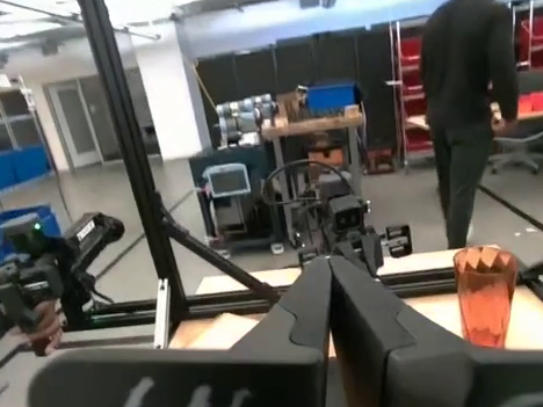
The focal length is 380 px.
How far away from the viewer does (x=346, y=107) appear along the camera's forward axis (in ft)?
8.533

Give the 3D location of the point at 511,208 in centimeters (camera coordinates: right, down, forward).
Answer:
(196.1, 3.7, 295.7)

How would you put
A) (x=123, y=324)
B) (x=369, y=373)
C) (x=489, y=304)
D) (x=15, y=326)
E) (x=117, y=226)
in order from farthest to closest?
1. (x=117, y=226)
2. (x=123, y=324)
3. (x=15, y=326)
4. (x=489, y=304)
5. (x=369, y=373)

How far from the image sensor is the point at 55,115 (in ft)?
15.093

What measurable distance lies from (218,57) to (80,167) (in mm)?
2274

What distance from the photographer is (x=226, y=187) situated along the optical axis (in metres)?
2.691

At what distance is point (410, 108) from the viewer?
3881 millimetres

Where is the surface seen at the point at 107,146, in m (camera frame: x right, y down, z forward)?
(-2.119, -0.737, 4.970)

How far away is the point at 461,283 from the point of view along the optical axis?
1.851 feet

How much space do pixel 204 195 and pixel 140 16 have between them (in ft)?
9.938

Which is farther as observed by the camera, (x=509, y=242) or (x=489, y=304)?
(x=509, y=242)

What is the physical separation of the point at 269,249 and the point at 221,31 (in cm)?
323.0

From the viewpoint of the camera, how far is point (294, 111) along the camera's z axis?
8.973 ft

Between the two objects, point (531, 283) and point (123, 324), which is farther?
point (123, 324)

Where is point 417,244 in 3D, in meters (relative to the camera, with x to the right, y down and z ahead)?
(1.051, 0.292, 2.650)

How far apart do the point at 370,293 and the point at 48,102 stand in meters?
5.320

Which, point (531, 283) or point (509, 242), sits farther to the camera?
point (509, 242)

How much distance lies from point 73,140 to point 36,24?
4.311 feet

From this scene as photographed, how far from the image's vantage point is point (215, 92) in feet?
14.982

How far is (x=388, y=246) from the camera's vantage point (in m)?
0.592

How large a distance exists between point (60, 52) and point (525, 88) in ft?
16.329

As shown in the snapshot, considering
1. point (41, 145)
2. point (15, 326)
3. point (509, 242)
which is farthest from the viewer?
point (41, 145)

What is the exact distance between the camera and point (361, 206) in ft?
1.898
